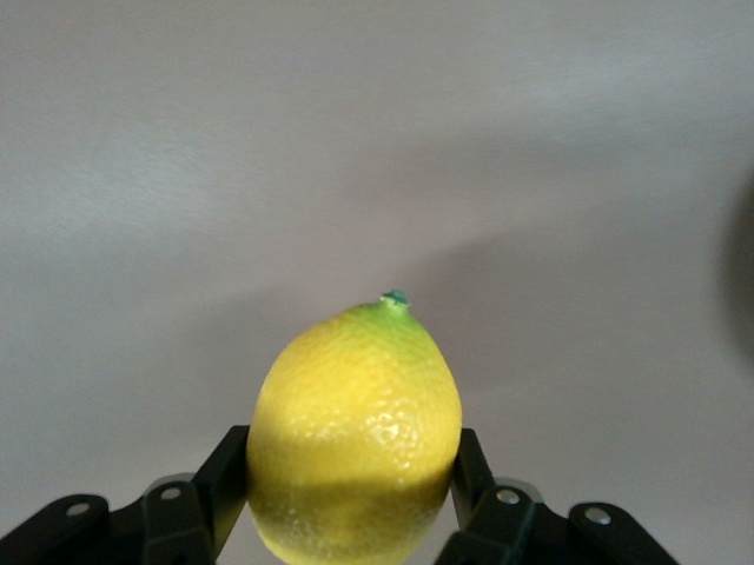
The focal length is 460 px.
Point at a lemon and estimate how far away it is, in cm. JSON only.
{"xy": [355, 434], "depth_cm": 12.4}
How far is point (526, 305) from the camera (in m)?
0.254
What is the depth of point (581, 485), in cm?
28.2
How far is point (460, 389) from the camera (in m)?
0.264
